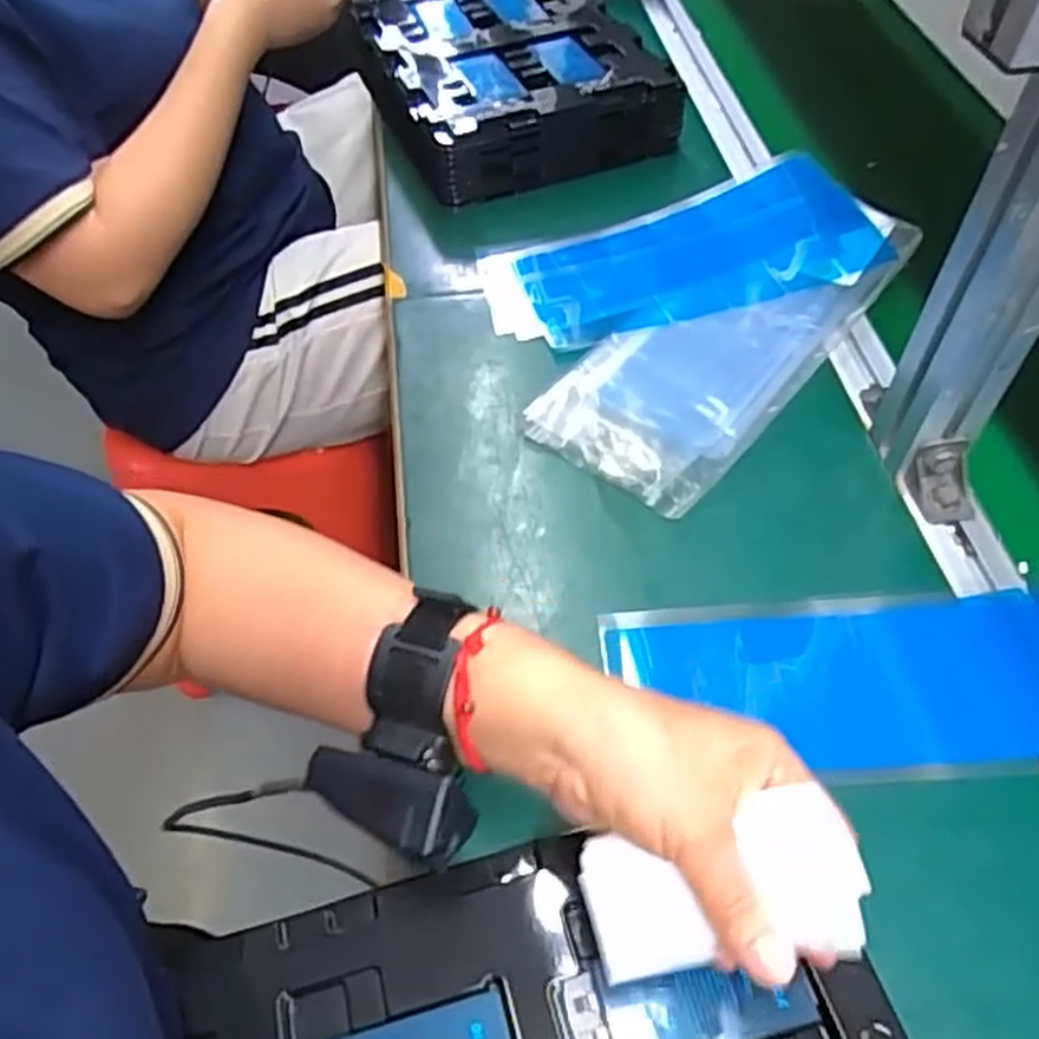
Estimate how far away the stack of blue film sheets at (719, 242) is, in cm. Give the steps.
Endpoints: (494, 324), (901, 223)
Actual size ~ 31.0 cm
Apparent size = sqrt((901 - 494)**2 + (324 - 223)**2) = 419 px
Focal length ~ 860 px
Depth = focal length * actual size / apparent size = 860 * 31.0 / 419 = 63.6 cm
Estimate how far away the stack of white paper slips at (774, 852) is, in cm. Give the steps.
Endpoints: (586, 910), (865, 867)
Actual size ~ 10.2 cm
Apparent size = sqrt((865 - 586)**2 + (910 - 867)**2) = 282 px
Depth = focal length * actual size / apparent size = 860 * 10.2 / 282 = 31.1 cm
